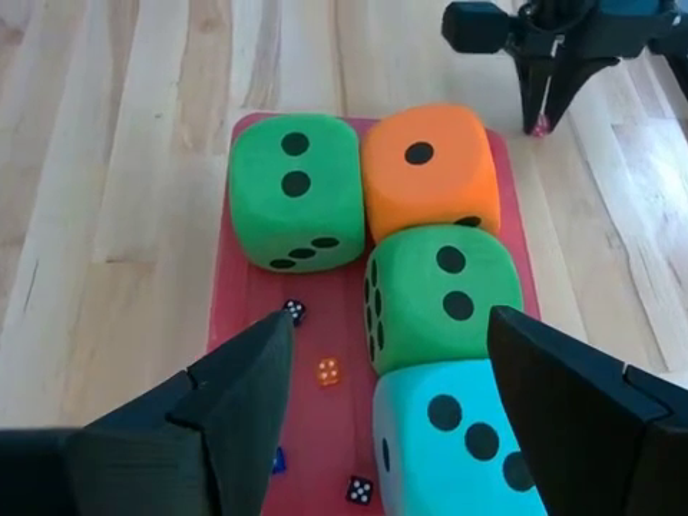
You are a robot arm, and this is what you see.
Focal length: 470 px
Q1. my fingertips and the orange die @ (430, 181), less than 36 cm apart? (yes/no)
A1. Yes.

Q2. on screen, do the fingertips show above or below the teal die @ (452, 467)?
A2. Above.

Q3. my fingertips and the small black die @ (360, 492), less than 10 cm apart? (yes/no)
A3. No.

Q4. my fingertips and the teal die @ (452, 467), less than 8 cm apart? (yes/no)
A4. No.

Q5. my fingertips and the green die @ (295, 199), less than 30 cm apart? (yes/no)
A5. Yes.

